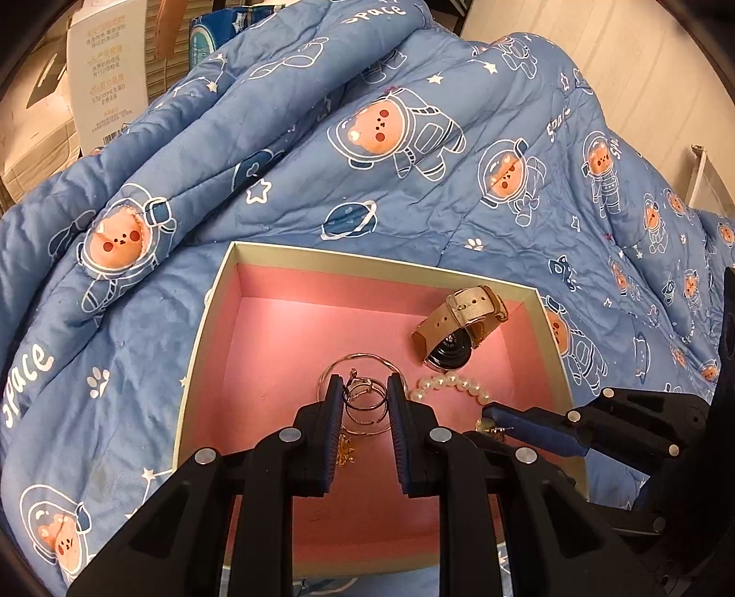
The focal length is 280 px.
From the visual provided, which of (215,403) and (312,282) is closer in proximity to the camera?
(215,403)

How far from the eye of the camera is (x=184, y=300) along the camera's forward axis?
0.153 m

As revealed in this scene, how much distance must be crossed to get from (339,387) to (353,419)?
45mm

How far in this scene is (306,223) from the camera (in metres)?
0.214

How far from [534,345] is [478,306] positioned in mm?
71

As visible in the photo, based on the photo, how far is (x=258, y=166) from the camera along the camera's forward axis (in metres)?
0.174

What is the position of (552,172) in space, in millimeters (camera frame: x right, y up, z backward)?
(222, 163, -254)

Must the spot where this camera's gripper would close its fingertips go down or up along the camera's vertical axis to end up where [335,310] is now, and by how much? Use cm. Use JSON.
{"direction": "up", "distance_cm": 3.4}

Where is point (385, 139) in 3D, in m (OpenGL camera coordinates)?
(0.014, 0.127, -0.184)

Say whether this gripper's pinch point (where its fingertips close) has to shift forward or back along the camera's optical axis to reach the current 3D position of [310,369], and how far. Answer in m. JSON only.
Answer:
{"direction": "forward", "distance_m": 0.026}

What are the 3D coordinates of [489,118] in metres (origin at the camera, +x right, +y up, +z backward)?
(0.112, 0.175, -0.196)

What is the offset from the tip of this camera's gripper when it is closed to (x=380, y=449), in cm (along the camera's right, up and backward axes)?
(0.7, -4.1, -0.9)

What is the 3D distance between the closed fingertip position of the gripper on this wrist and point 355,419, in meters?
0.030

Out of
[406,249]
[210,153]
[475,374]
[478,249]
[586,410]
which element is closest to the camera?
[586,410]

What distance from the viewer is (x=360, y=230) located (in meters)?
0.229

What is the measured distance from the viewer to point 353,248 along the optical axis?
0.212m

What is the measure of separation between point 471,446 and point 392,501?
0.082 meters

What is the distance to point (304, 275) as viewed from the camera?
0.515 feet

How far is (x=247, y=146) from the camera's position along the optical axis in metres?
0.153

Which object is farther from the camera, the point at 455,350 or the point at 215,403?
the point at 455,350

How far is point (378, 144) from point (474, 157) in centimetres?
9.9

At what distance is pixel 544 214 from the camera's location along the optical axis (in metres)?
0.274

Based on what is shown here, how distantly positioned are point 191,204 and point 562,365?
254 mm

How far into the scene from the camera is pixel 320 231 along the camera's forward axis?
22.0 cm

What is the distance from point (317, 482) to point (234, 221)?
18.7cm

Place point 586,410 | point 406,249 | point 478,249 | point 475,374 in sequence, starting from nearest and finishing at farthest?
point 586,410 < point 475,374 < point 406,249 < point 478,249

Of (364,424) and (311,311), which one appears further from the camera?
(311,311)
